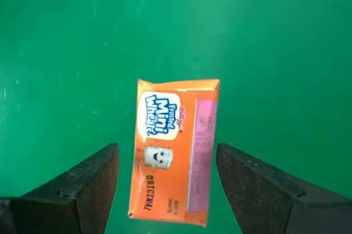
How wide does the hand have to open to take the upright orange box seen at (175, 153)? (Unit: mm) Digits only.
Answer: 38
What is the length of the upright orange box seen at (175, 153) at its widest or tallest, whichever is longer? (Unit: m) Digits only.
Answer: 0.070
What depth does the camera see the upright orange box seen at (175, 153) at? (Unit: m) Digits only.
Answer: 0.108
